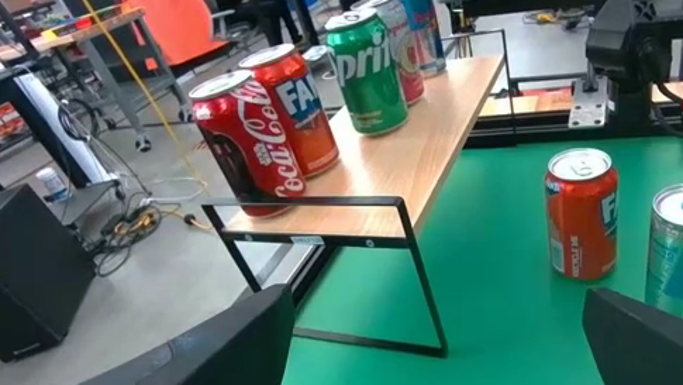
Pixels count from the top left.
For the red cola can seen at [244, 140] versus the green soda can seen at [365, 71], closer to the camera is the red cola can.
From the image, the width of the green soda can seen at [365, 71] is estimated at 2.4 in.
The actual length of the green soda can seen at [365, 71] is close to 5.0 in.
